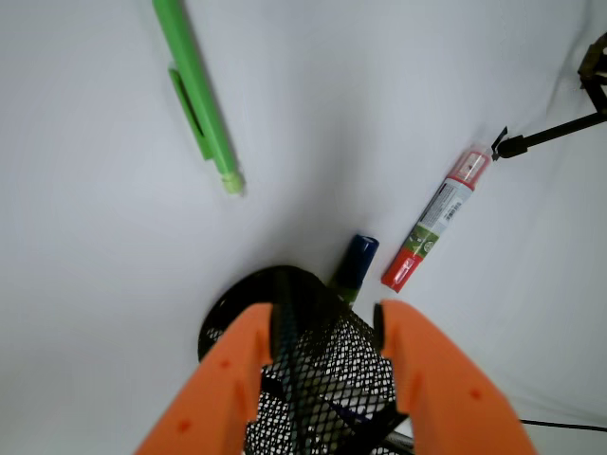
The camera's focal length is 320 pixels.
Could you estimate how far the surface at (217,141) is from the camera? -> It's 129 millimetres away.
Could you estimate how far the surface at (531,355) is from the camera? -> It's 500 millimetres away.
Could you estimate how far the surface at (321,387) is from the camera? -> It's 149 millimetres away.
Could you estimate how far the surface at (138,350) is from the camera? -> It's 161 millimetres away.
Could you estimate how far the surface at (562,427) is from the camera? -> It's 491 millimetres away.
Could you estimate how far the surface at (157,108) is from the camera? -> It's 120 millimetres away.
